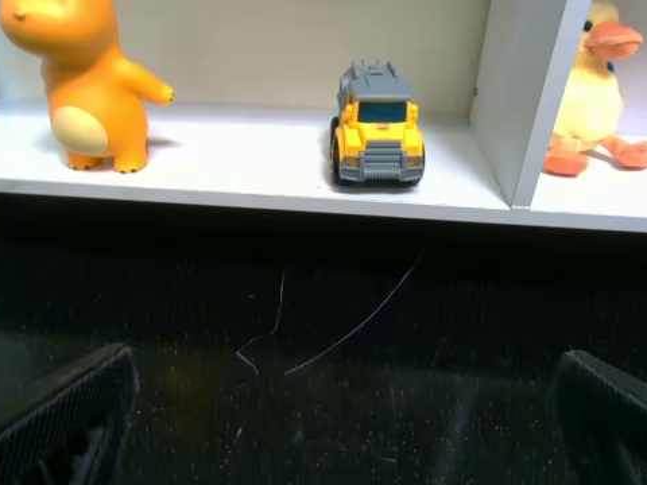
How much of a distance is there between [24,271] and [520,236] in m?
0.467

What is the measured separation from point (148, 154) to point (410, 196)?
21.7 cm

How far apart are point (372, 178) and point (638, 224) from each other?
0.174 metres

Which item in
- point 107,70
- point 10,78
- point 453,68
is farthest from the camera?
point 10,78

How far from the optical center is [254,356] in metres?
0.302

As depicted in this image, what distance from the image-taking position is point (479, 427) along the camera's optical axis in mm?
259

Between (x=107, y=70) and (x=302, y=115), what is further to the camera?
(x=302, y=115)

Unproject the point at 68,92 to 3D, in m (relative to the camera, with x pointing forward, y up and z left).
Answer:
(0.295, 0.103, 0.175)

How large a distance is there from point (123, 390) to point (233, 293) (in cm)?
26.6

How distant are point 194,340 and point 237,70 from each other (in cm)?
28.4

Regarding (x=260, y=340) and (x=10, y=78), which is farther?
(x=10, y=78)

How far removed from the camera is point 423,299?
0.356 metres

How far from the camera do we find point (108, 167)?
0.338 meters

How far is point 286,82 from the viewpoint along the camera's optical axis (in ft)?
1.487

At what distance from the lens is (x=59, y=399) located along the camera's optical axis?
74 mm

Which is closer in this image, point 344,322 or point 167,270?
point 344,322

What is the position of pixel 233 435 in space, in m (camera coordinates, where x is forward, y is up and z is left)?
(0.252, -0.112, 0.052)

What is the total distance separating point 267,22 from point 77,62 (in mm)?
198

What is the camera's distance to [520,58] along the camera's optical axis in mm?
288

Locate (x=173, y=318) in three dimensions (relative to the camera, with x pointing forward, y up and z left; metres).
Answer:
(0.333, -0.058, 0.115)

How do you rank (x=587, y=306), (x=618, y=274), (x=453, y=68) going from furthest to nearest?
(x=453, y=68) → (x=618, y=274) → (x=587, y=306)

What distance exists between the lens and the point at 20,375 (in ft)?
0.940

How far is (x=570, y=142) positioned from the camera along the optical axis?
323 mm
